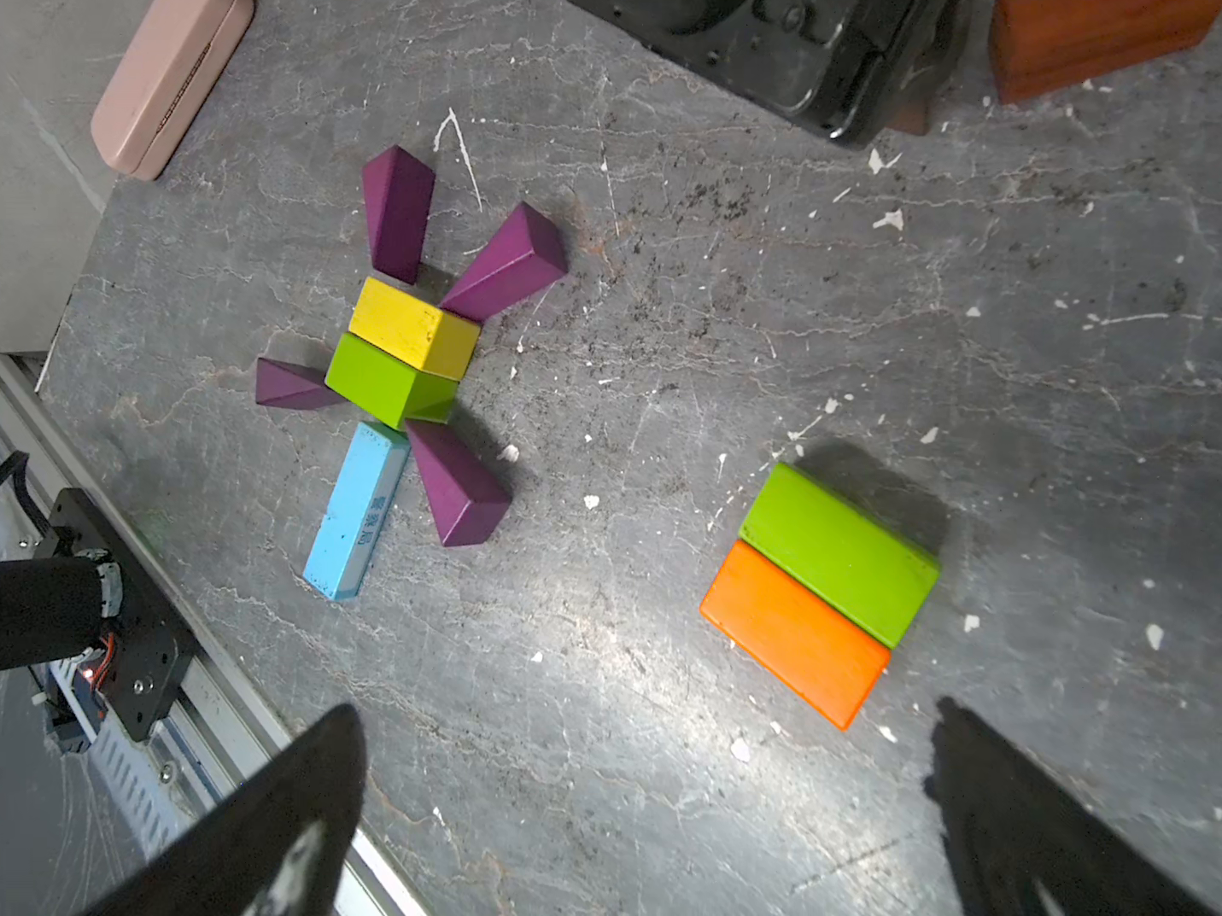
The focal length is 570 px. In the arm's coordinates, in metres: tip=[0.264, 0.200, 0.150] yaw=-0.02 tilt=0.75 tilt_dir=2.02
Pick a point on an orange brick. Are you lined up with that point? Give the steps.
Orange brick: pixel (792, 633)
Going straight down, the gripper lands at: (787, 626)
Offset right in the picture ~ 0.002 m
Offset up in the picture ~ -0.002 m
Picture right, in the arm's axes = (cos(yaw), sin(yaw)) = (cos(-0.02), sin(-0.02)) = (1.000, -0.020)
Picture up, in the arm's axes = (-sin(yaw), cos(yaw)) = (0.020, 1.000)
Move = offset right * picture right + offset up * picture up = 0.002 * (1.000, -0.020) + (-0.002) * (0.020, 1.000) = (0.002, -0.002) m
New position = tip + move = (0.264, 0.200) + (0.002, -0.002) = (0.266, 0.198) m
Length of the move = sqrt(0.002**2 + (-0.002)**2) = 0.003 m
Lined up (within 0.02 m)? 0.003 < 0.02, so yes
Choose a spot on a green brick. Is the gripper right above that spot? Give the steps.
Green brick: pixel (388, 381)
Going straight down, the gripper lands at: (787, 626)
Offset right in the picture ~ -0.191 m
Offset up in the picture ~ 0.094 m
Picture right, in the arm's axes = (cos(yaw), sin(yaw)) = (cos(-0.02), sin(-0.02)) = (1.000, -0.020)
Picture up, in the arm's axes = (-sin(yaw), cos(yaw)) = (0.020, 1.000)
Move = offset right * picture right + offset up * picture up = -0.191 * (1.000, -0.020) + 0.094 * (0.020, 1.000) = (-0.189, 0.098) m
New position = tip + move = (0.264, 0.200) + (-0.189, 0.098) = (0.075, 0.298) m
Length of the move = sqrt((-0.189)**2 + 0.098**2) = 0.213 m
Lined up (within 0.02 m)? 0.213 >= 0.02, so no
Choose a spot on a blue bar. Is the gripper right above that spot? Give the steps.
Blue bar: pixel (359, 511)
Going straight down, the gripper lands at: (787, 626)
Offset right in the picture ~ -0.224 m
Offset up in the picture ~ 0.036 m
Picture right, in the arm's axes = (cos(yaw), sin(yaw)) = (cos(-0.02), sin(-0.02)) = (1.000, -0.020)
Picture up, in the arm's axes = (-sin(yaw), cos(yaw)) = (0.020, 1.000)
Move = offset right * picture right + offset up * picture up = -0.224 * (1.000, -0.020) + 0.036 * (0.020, 1.000) = (-0.223, 0.040) m
New position = tip + move = (0.264, 0.200) + (-0.223, 0.040) = (0.041, 0.240) m
Length of the move = sqrt((-0.223)**2 + 0.040**2) = 0.227 m
Lined up (within 0.02 m)? 0.227 >= 0.02, so no
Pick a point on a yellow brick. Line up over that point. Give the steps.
Yellow brick: pixel (413, 329)
Going straight down, the gripper lands at: (787, 626)
Offset right in the picture ~ -0.177 m
Offset up in the picture ~ 0.116 m
Picture right, in the arm's axes = (cos(yaw), sin(yaw)) = (cos(-0.02), sin(-0.02)) = (1.000, -0.020)
Picture up, in the arm's axes = (-sin(yaw), cos(yaw)) = (0.020, 1.000)
Move = offset right * picture right + offset up * picture up = -0.177 * (1.000, -0.020) + 0.116 * (0.020, 1.000) = (-0.175, 0.120) m
New position = tip + move = (0.264, 0.200) + (-0.175, 0.120) = (0.089, 0.320) m
Length of the move = sqrt((-0.175)**2 + 0.120**2) = 0.212 m
Lined up before moving (within 0.02 m)? 0.212 >= 0.02, so no
